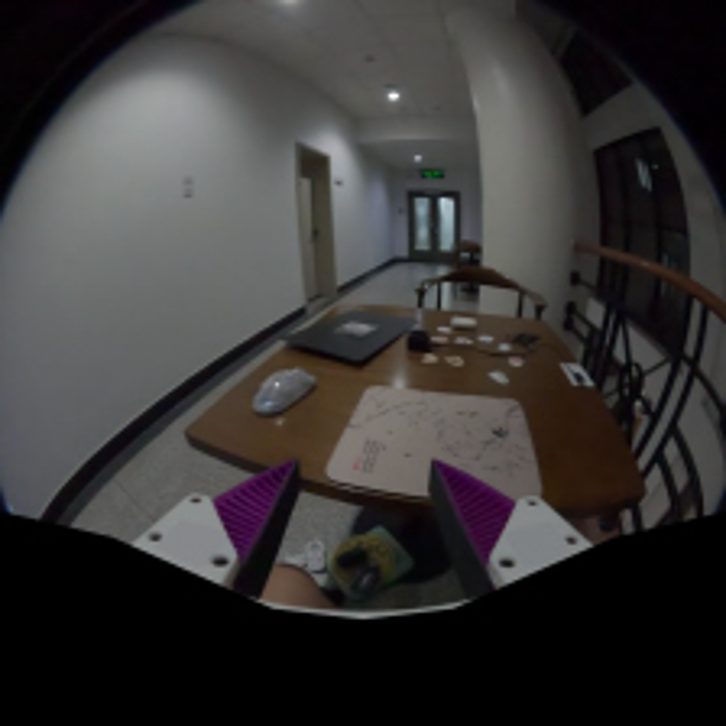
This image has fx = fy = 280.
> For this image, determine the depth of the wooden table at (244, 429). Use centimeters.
39.4 centimeters
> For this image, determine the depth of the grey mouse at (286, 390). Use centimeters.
45.0 centimeters
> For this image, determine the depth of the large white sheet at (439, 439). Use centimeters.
36.4 centimeters
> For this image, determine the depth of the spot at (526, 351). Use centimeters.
59.8 centimeters
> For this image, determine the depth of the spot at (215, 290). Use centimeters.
196.5 centimeters
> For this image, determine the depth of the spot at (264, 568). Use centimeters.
8.0 centimeters
